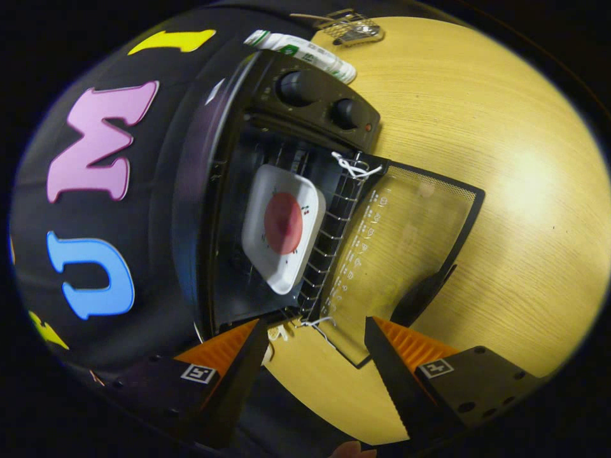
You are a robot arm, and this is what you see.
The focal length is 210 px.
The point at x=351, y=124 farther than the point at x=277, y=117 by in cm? 3.0 cm.
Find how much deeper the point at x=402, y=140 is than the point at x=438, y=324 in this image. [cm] 3.7 cm.
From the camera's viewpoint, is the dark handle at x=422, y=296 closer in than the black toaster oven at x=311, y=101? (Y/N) N.
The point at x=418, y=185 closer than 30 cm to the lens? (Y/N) Y.
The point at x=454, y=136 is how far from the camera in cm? 15.6 cm.
